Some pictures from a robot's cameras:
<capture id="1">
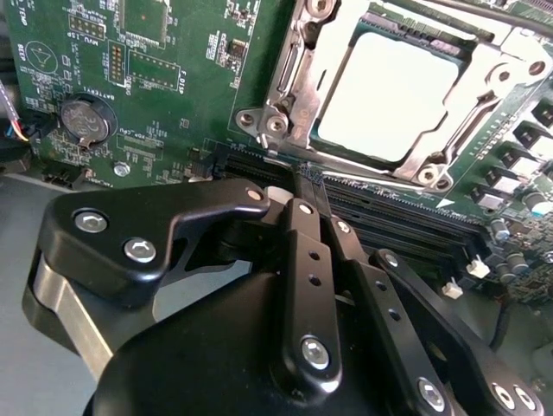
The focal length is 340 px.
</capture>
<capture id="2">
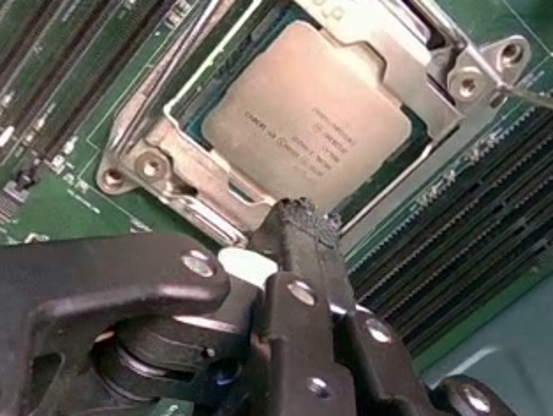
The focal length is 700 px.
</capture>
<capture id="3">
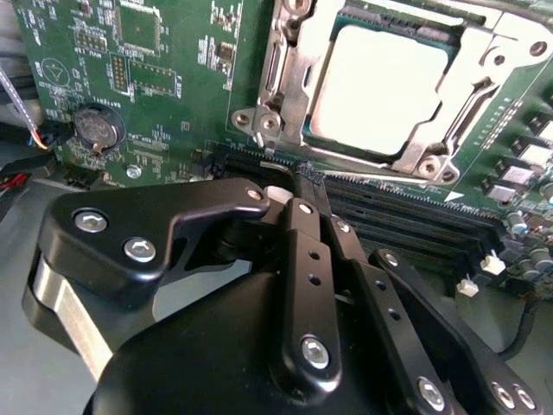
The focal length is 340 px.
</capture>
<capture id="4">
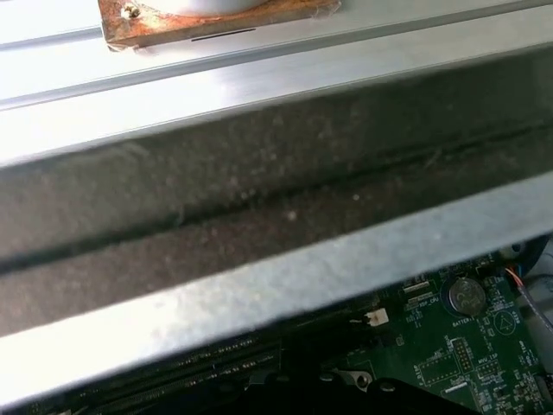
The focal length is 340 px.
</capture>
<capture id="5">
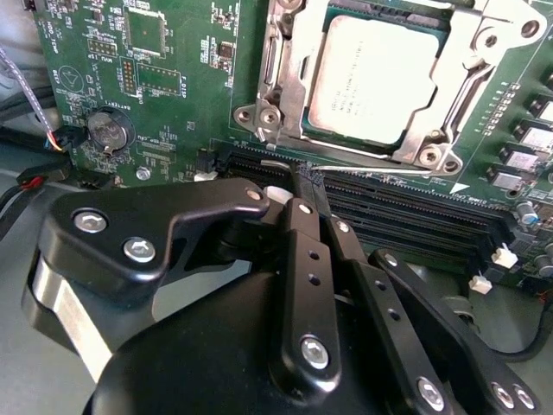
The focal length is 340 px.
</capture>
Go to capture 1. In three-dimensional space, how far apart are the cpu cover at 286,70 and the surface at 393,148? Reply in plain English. Best guess: 2.1 inches.
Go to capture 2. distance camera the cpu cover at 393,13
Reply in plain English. About 6.8 inches.
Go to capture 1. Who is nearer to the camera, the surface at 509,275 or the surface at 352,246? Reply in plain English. The surface at 352,246, by the look of it.
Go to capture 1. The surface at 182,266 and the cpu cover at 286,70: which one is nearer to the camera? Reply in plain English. That would be the surface at 182,266.
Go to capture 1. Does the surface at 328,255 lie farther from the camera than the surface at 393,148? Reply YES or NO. NO.
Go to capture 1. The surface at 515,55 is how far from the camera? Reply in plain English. Maybe 4.6 inches.
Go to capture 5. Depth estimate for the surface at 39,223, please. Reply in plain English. About 6.8 inches from the camera.
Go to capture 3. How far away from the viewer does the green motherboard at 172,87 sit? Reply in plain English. Maybe 5.7 inches.
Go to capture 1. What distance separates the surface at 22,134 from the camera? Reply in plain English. About 5.4 inches.
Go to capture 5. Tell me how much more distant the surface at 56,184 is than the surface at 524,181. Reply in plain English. Around 1.8 inches deeper.
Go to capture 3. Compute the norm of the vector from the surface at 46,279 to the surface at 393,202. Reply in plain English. That's roughly 5.5 inches.
